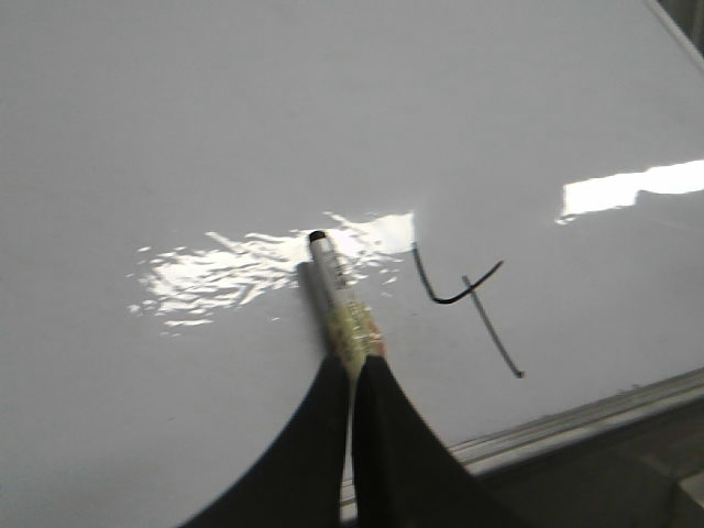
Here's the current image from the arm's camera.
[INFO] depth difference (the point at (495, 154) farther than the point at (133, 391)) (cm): 15.4
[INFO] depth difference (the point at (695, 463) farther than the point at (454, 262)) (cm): 12.4
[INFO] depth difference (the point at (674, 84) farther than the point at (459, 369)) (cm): 21.7
